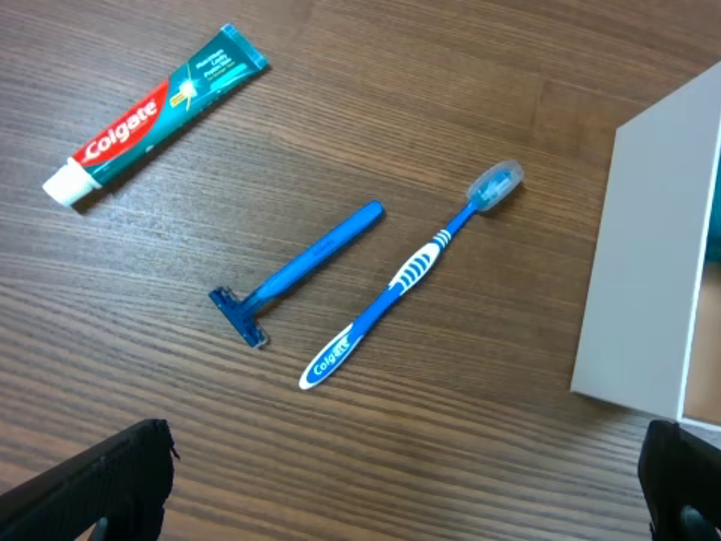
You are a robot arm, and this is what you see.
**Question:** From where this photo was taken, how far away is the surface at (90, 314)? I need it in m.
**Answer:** 0.291 metres

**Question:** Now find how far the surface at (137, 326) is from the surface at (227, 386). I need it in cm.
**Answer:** 6.1 centimetres

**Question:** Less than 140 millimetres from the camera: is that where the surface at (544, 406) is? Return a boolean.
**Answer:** false

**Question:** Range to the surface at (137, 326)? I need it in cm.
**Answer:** 29.2 centimetres

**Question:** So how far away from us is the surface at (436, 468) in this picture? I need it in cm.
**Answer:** 29.4 centimetres

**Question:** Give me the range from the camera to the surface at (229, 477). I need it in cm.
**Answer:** 28.6 centimetres

